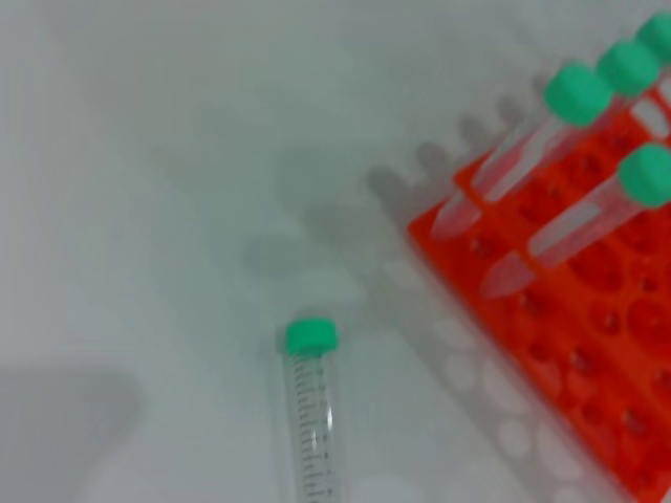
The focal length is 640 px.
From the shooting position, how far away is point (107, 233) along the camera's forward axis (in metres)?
0.264

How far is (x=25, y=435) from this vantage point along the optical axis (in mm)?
222

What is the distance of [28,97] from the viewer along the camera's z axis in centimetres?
27.8

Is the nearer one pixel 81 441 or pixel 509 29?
pixel 81 441

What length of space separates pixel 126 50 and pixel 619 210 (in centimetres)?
22.9

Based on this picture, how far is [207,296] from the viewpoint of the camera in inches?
10.50

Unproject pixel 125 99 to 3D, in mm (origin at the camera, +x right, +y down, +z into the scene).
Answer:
(-93, -71, 295)

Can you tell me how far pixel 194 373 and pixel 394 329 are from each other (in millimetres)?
93

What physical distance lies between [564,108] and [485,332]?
12.4 cm

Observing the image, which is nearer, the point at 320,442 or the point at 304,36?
the point at 320,442

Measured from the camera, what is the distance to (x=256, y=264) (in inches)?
11.07

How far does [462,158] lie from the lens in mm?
355

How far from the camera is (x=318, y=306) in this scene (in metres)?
0.282

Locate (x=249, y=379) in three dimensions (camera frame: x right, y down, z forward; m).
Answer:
(-0.032, 0.051, 0.257)

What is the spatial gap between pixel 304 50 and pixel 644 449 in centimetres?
25.7

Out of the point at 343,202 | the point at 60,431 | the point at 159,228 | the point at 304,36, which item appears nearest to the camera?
the point at 60,431

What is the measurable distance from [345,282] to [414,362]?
0.156 feet

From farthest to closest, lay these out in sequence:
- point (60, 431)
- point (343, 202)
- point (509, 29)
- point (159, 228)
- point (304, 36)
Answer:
point (509, 29), point (304, 36), point (343, 202), point (159, 228), point (60, 431)

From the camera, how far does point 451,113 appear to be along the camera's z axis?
36.7 cm

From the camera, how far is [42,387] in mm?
230

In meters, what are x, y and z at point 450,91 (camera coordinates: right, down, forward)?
(0.071, -0.095, 0.375)

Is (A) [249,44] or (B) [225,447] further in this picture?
(A) [249,44]

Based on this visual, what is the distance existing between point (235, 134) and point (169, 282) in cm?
8.5
